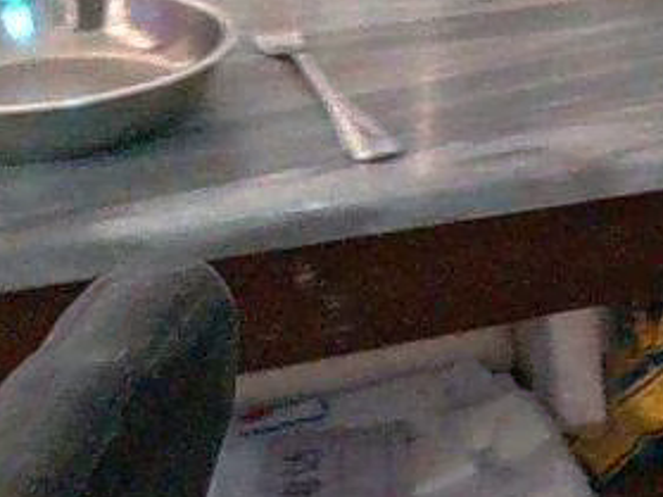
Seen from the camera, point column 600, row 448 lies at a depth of 97cm.
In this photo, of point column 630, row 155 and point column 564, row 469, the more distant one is point column 564, row 469.
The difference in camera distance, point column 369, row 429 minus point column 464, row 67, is 44cm.
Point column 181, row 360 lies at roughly 9cm from the camera.
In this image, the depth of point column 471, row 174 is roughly 36cm.
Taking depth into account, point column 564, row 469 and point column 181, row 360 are 80cm apart.
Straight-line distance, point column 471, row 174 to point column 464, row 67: 11cm.
